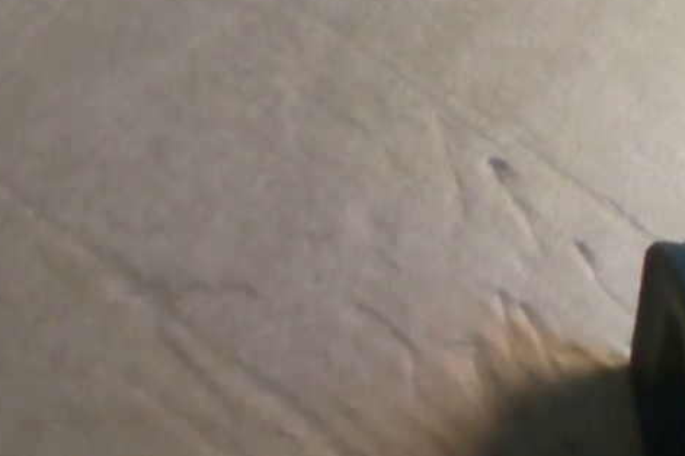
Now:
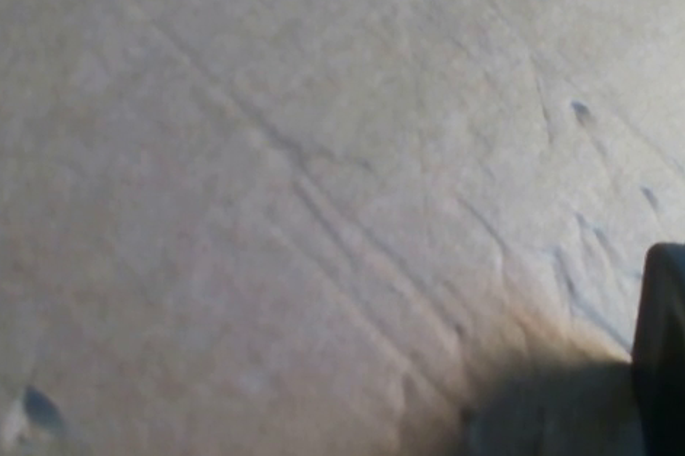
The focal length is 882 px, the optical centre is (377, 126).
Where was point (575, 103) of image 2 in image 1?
[492, 160]
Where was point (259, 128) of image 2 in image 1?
[119, 274]
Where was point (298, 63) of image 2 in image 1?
[164, 186]
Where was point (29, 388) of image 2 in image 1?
out of view
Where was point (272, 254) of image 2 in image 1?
[136, 423]
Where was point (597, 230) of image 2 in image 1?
[524, 304]
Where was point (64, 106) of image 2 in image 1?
out of view
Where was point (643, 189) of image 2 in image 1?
[577, 243]
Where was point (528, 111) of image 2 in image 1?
[438, 181]
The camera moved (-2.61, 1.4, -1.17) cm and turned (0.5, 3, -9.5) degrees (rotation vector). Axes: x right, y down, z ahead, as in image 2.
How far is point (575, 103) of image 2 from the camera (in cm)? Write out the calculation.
Same point in image 1: (492, 160)
Lens distortion: small
With the camera's turn undone = (492, 160) rotated by (-0.5, -3, 9.5) degrees = (438, 182)
Parallax in x = 438 - 575 = -137 px
Pixels from centre = 438 - 377 = 61 px
Depth = (focal length * move right - pixels from centre * move ahead) / parallax = (882 * (-2.61) - 61 * (-1.17)) / (-137) = (-2302.02 - (-71.37)) / (-137) = -2230.65 / (-137) = 16.3 cm
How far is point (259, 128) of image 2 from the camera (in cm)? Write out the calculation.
Same point in image 1: (119, 274)
Lens distortion: small
With the camera's turn undone = (119, 274) rotated by (-0.5, -3, 9.5) degrees = (46, 235)
Parallax in x = 46 - 259 = -213 px
Pixels from centre = 46 - 377 = -331 px
Depth = (focal length * move right - pixels from centre * move ahead) / parallax = (882 * (-2.61) - (-331) * (-1.17)) / (-213) = (-2302.02 - 387.27) / (-213) = -2689.29 / (-213) = 12.6 cm
